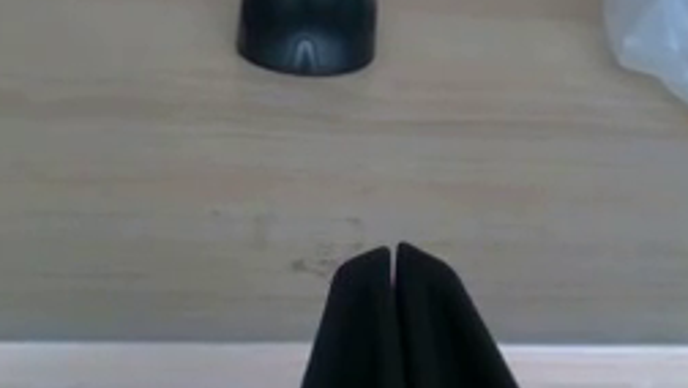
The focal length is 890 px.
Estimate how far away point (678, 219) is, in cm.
26.7
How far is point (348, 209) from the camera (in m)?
0.263
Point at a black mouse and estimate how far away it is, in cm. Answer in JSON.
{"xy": [309, 6], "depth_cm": 33.1}
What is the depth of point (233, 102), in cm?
30.9
